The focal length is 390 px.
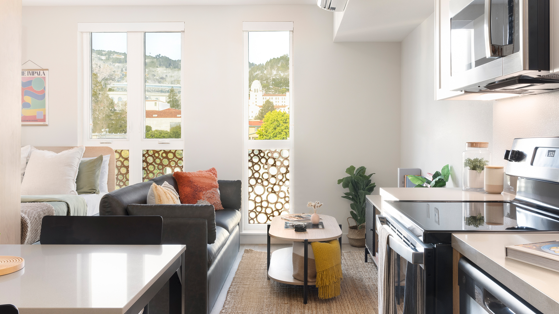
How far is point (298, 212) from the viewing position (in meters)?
4.49

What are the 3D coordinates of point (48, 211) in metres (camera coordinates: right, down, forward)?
(-1.92, 0.45, 3.40)

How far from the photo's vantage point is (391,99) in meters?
4.40

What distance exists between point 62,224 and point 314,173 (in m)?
3.07

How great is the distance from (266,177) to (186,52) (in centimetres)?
168

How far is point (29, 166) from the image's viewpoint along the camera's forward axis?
421 centimetres

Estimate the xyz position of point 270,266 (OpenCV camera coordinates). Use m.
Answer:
(-0.07, 0.89, 3.21)

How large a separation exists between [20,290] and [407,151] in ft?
12.2

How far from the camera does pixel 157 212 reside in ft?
8.35

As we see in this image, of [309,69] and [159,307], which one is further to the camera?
[309,69]

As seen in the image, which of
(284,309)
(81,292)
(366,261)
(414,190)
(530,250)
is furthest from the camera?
(366,261)

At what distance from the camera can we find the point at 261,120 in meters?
4.59

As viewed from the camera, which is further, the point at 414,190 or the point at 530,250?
the point at 414,190

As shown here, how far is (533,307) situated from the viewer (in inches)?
30.9

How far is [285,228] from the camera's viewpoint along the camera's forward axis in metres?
3.04

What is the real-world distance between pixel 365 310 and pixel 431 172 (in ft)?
4.46

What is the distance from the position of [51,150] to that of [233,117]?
208 centimetres

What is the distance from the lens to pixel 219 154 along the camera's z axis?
4.52 m

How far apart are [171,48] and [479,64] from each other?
381 centimetres

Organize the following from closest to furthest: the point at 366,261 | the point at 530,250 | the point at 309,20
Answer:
the point at 530,250 < the point at 366,261 < the point at 309,20

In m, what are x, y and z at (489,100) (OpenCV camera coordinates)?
(1.22, -0.33, 2.20)

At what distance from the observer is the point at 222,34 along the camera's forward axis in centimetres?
448

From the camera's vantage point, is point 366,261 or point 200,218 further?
point 366,261
